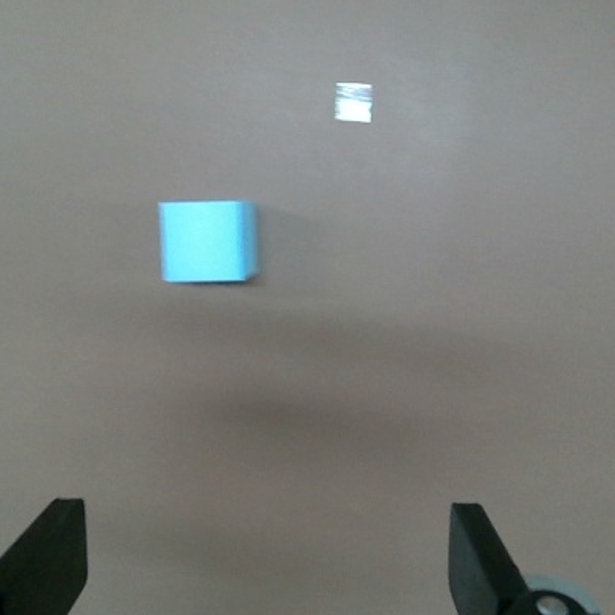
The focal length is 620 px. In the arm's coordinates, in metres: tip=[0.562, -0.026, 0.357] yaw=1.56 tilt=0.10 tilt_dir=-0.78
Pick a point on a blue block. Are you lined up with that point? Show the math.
Blue block: pixel (206, 238)
Where the gripper would land: (327, 286)
Offset right in the picture ~ -0.088 m
Offset up in the picture ~ 0.047 m
Picture right, in the arm's axes = (cos(yaw), sin(yaw)) = (cos(1.56), sin(1.56)) = (0.011, 1.000)
Picture up, in the arm's axes = (-sin(yaw), cos(yaw)) = (-1.000, 0.011)
Move = offset right * picture right + offset up * picture up = -0.088 * (0.011, 1.000) + 0.047 * (-1.000, 0.011) = (-0.048, -0.087) m
Target = tip + move = (0.562, -0.026) + (-0.048, -0.087) = (0.514, -0.113) m
Length of the move = sqrt((-0.048)**2 + (-0.087)**2) = 0.099 m
Lined up (within 0.02 m)? 0.099 >= 0.02, so no
